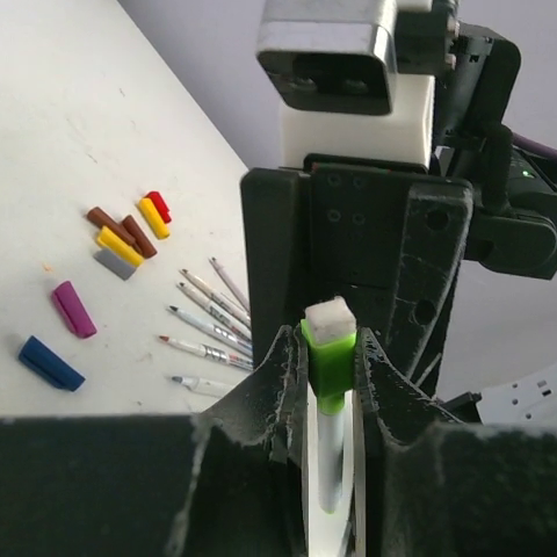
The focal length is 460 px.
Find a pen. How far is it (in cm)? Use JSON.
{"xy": [211, 330], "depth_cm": 41.3}
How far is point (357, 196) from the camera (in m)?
0.170
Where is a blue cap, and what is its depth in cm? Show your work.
Position in the image: (36, 354)
Opposite edges: (23, 346), (76, 389)
Span in the image = √((76 − 23)² + (389 − 346)²) = 68 px
Actual span ≈ 4.0 cm
Depth = focal length × actual span ÷ span in the image = 460 × 4.0 ÷ 68 = 27.1 cm
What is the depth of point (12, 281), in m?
0.293
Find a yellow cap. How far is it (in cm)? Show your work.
Position in the image: (146, 208)
Opposite edges: (142, 200), (165, 238)
Span in the image = √((165 − 142)² + (238 − 200)²) = 44 px
Actual span ≈ 4.2 cm
Depth = focal length × actual span ÷ span in the image = 460 × 4.2 ÷ 44 = 43.9 cm
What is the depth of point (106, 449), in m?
0.033
